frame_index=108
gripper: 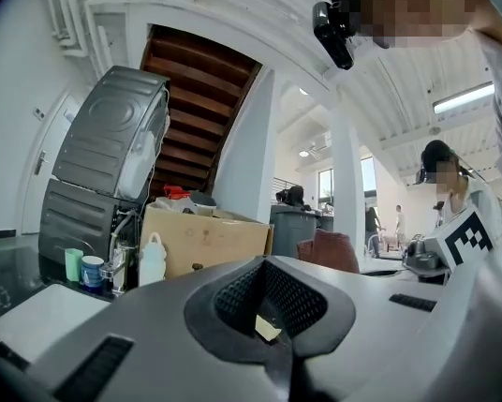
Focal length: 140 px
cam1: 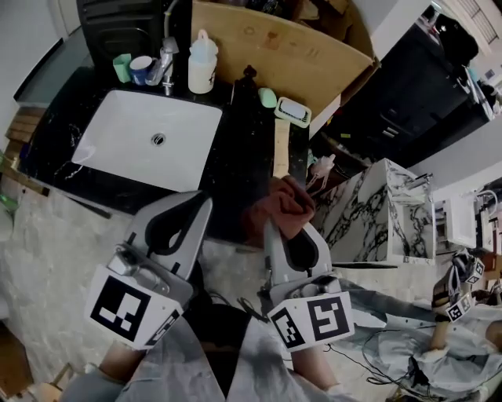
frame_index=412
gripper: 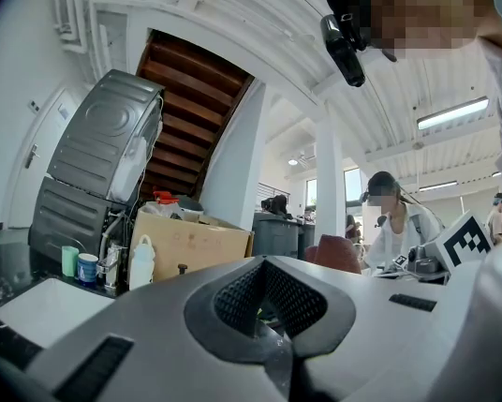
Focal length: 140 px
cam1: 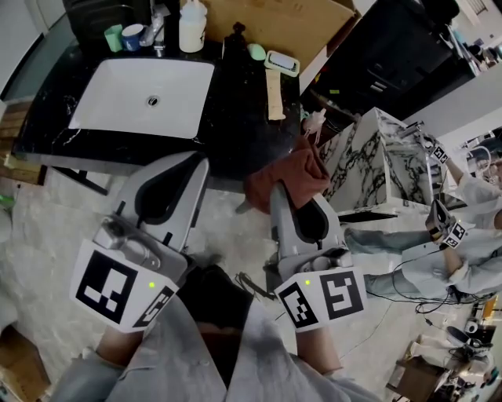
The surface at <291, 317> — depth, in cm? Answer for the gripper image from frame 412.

About 7 cm.

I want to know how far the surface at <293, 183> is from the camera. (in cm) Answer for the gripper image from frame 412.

About 345 cm.

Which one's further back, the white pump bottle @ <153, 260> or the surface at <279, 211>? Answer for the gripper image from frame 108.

The surface at <279, 211>.

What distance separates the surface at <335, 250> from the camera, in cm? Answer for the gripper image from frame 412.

About 15 cm.

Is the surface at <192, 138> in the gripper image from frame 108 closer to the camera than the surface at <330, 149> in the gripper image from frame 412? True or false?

False.

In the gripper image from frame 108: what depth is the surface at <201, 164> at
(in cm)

About 215 cm.

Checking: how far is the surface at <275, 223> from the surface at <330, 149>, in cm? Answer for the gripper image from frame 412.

About 109 cm.

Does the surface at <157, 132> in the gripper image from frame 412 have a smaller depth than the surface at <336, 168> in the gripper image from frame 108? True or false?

True.

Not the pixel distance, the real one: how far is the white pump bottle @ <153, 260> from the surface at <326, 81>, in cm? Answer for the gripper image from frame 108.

About 212 cm.

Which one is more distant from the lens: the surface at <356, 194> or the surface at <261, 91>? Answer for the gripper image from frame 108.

The surface at <261, 91>.

